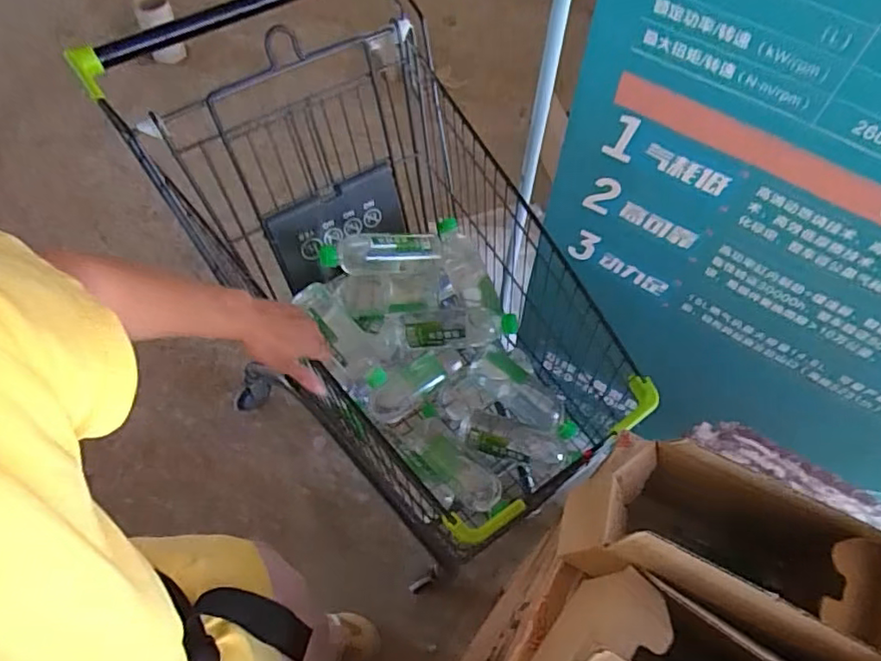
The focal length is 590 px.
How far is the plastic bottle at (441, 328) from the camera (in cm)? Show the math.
Opposite edges: (380, 330), (518, 325)
Real size ≈ 21.3 cm
Size in pixels = √((518 − 380)² + (330 − 325)²) = 138 px
Distance from the camera = focal length × real size ÷ size in pixels = 590 × 21.3 ÷ 138 = 91.1 cm
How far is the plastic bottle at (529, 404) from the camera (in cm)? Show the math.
Opposite edges: (477, 386), (574, 425)
Real size ≈ 16.0 cm
Size in pixels = √((574 − 477)² + (425 − 386)²) = 105 px
Distance from the camera = focal length × real size ÷ size in pixels = 590 × 16.0 ÷ 105 = 89.9 cm
